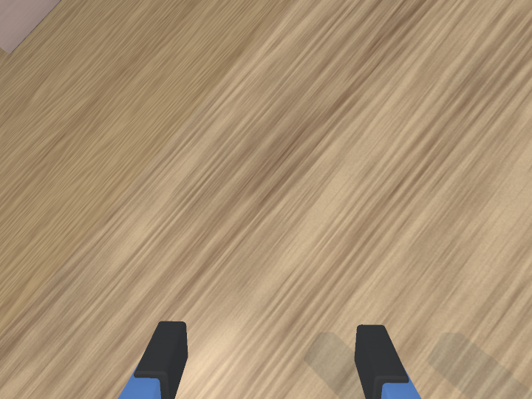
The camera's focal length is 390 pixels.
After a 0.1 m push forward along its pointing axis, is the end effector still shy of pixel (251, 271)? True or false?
False.
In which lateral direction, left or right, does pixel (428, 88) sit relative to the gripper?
right
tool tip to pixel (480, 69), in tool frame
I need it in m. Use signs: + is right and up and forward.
[0.090, 0.075, 0.086]
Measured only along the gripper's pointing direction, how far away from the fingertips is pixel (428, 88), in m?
0.088
